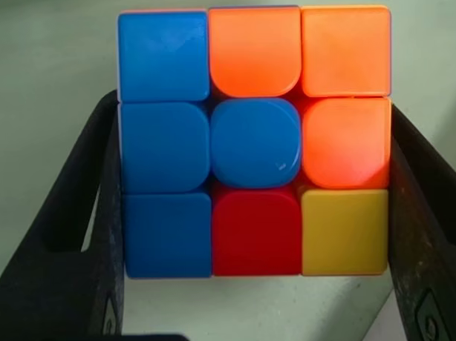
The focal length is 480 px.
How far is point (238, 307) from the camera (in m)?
0.159
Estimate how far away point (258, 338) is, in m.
0.159
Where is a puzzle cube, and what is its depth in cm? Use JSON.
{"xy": [255, 140], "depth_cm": 11.3}
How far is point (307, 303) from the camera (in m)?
0.160
